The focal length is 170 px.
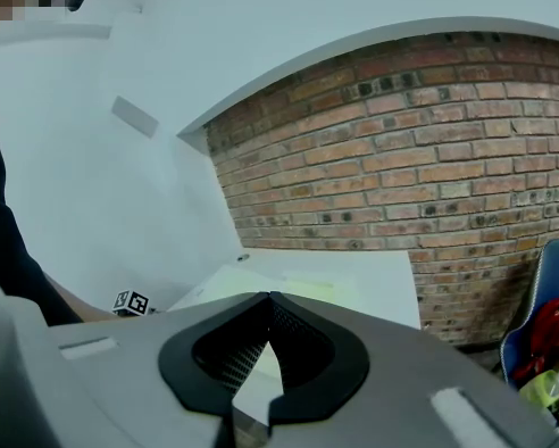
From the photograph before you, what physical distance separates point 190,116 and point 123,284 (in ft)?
2.420

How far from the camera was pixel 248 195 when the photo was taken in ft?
2.601

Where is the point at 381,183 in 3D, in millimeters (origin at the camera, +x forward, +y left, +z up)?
(518, -340, 130)

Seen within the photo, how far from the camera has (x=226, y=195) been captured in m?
0.859

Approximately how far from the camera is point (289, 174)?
2.150 ft

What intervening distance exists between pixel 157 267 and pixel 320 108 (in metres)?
0.899

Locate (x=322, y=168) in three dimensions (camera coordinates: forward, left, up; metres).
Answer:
(0.589, -0.155, 0.197)

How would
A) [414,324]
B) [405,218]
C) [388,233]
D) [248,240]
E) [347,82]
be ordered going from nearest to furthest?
[414,324] < [347,82] < [405,218] < [388,233] < [248,240]

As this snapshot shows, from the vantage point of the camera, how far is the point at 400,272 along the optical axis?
0.487 metres

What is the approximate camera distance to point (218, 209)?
85.9 cm

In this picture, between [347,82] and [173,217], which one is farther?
[173,217]

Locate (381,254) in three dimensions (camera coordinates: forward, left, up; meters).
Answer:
(0.597, -0.382, -0.117)

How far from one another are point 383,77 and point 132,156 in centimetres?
98.8

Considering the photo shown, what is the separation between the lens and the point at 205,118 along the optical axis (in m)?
0.591

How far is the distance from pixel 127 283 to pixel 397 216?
1.062 metres

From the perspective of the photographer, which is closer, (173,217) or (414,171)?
(414,171)

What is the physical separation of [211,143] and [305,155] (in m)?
0.486

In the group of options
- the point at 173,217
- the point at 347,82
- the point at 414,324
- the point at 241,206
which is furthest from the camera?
the point at 241,206

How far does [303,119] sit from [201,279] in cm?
83.2

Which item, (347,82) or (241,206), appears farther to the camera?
(241,206)

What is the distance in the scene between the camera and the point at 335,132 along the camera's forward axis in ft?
1.681

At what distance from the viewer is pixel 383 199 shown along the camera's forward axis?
0.535 m

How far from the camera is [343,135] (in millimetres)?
507
